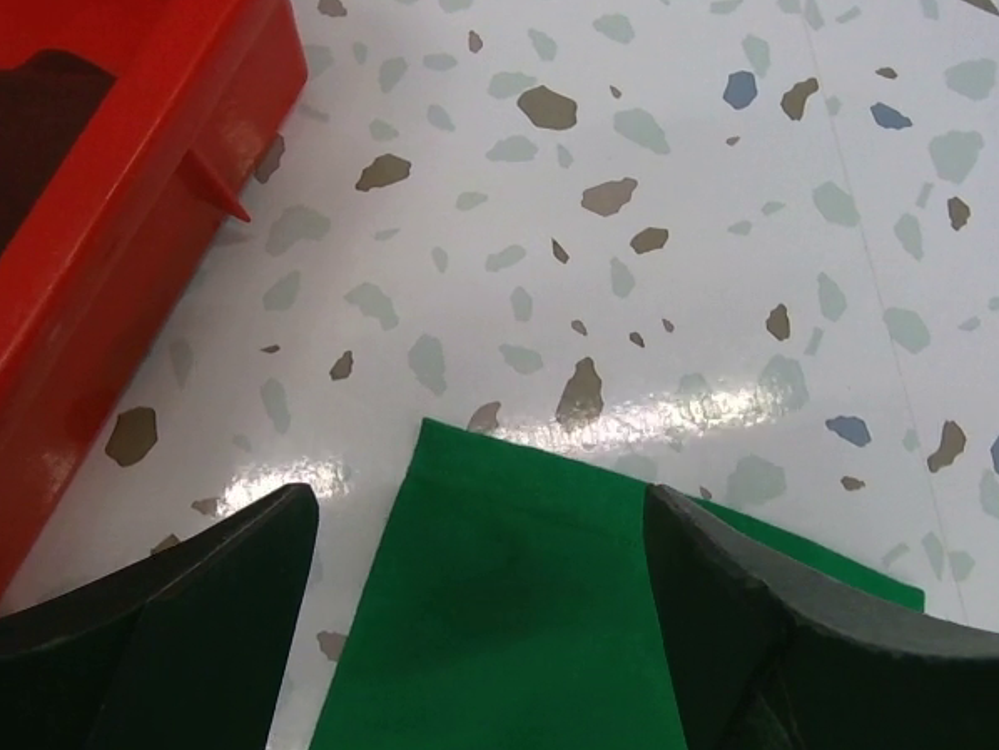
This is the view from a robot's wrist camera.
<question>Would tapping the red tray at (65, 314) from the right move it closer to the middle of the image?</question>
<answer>no</answer>
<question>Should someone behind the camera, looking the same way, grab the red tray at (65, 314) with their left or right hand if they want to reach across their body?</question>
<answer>right</answer>
